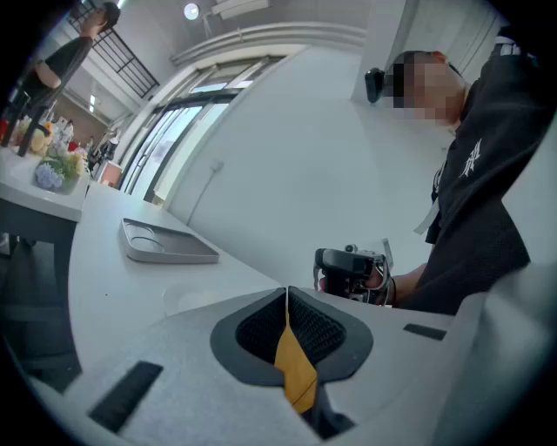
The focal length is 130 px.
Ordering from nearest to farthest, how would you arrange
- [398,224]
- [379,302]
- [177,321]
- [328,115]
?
[177,321], [379,302], [398,224], [328,115]

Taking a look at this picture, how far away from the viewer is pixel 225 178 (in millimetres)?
935

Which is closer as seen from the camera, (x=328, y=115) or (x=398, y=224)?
(x=398, y=224)

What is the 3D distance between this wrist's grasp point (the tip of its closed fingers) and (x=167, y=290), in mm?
250

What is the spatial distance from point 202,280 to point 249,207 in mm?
607

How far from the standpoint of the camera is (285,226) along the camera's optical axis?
0.803m

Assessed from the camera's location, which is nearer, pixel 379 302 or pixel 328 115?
pixel 379 302

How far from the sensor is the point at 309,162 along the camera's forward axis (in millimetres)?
863

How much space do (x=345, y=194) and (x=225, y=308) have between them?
0.880 metres

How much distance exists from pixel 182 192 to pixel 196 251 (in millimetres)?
844

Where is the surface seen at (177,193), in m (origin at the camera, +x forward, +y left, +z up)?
(0.985, 0.925, 0.261)

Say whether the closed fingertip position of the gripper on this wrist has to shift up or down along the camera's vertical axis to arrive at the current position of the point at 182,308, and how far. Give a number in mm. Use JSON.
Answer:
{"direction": "down", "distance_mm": 103}

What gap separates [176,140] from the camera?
1.547m

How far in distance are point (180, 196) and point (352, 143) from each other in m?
1.476

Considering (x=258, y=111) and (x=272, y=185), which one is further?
(x=258, y=111)

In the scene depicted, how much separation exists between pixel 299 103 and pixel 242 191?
3.419ft

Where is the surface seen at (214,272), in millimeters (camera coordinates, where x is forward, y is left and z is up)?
(394, 219, -164)

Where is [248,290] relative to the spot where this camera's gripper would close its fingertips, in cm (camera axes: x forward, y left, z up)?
(27.5, 11.0, -16.2)

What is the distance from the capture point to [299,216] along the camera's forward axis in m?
0.801

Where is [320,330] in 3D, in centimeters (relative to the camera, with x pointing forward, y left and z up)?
(6.3, -2.4, -6.4)

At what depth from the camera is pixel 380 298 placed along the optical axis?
0.201 metres

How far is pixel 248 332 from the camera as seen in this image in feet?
0.198

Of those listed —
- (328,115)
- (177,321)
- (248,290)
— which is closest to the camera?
(177,321)

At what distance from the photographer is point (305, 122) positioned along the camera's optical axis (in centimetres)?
94.1

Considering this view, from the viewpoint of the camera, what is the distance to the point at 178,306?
0.180 meters

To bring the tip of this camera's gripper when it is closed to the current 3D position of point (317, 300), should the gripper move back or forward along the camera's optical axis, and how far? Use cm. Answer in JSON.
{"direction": "back", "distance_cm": 2.8}

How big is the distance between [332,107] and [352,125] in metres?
0.291
